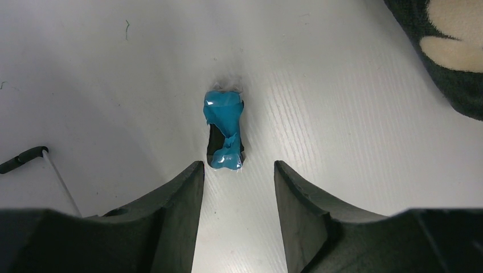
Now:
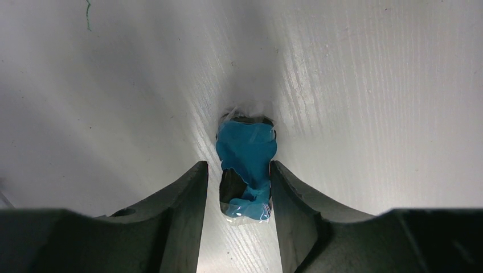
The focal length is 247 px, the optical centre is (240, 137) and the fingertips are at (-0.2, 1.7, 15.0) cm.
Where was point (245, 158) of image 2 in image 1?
[222, 117]
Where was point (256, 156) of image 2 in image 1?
[230, 114]
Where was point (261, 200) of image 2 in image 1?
[235, 149]
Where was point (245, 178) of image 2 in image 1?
[223, 132]
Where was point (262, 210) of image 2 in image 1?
[236, 160]
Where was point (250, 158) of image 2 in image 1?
[226, 117]
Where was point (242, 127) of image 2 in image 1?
[220, 95]
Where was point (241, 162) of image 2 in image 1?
[220, 120]
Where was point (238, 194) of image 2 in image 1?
[220, 146]
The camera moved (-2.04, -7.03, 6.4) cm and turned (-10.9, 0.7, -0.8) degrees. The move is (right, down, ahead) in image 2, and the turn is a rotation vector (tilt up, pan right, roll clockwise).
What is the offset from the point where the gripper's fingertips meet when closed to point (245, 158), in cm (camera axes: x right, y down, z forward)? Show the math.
Match in image 1: (222, 117)
Lens distortion: small
With the camera's turn undone = (222, 117) rotated by (10.9, -0.7, 0.8) degrees = (219, 68)
Parallax in y = 68 - 158 = -90 px
Pixels from centre = 68 - 137 = -69 px
Depth = (focal length * move down - pixels from centre * move ahead) / parallax = (247 * (-7.03) - (-69) * 6.4) / (-90) = (-1736.41 - (-441.6)) / (-90) = -1294.81 / (-90) = 14.4 cm
Right of the camera = (x - centre x) * depth / focal length = (245 - 240) * 14.4 / 247 = 0.3 cm
Down from the camera = (y - centre y) * depth / focal length = (158 - 137) * 14.4 / 247 = 1.2 cm
From the fingertips = (right, down, depth) - fingertips = (0.3, 1.2, 14.4) - (-0.2, 1.7, 15.0) = (0.5, -0.5, -0.6) cm
If I closed now, would that point be between the fingertips? yes
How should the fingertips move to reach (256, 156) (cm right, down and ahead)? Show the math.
Match in image 1: (230, 114)
Lens distortion: small
With the camera's turn undone = (230, 114) rotated by (10.9, -0.7, 0.8) degrees = (227, 65)
Parallax in y = 65 - 156 = -91 px
Pixels from centre = 65 - 137 = -72 px
Depth = (focal length * move down - pixels from centre * move ahead) / parallax = (247 * (-7.03) - (-72) * 6.4) / (-91) = (-1736.41 - (-460.8)) / (-91) = -1275.61 / (-91) = 14.0 cm
Right of the camera = (x - centre x) * depth / focal length = (256 - 240) * 14.0 / 247 = 0.9 cm
Down from the camera = (y - centre y) * depth / focal length = (156 - 137) * 14.0 / 247 = 1.1 cm
From the fingertips = (right, down, depth) - fingertips = (0.9, 1.1, 14.0) - (-0.2, 1.7, 15.0) = (1.1, -0.6, -1.0) cm
If I closed now, would that point be between the fingertips? maybe
